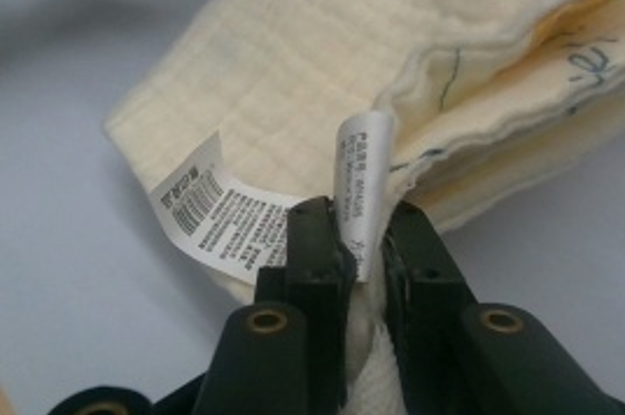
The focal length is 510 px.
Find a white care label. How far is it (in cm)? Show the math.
Pixel: (369, 164)
Edges: (356, 271), (366, 113)
Apparent span = sqrt((366 - 356)^2 + (271 - 113)^2) = 158 px
Actual span: about 3.0 cm
Distance = focal length * actual span / apparent span = 510 * 3.0 / 158 = 9.7 cm
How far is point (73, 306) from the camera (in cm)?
17.3
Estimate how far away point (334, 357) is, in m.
0.078
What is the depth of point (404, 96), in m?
0.113
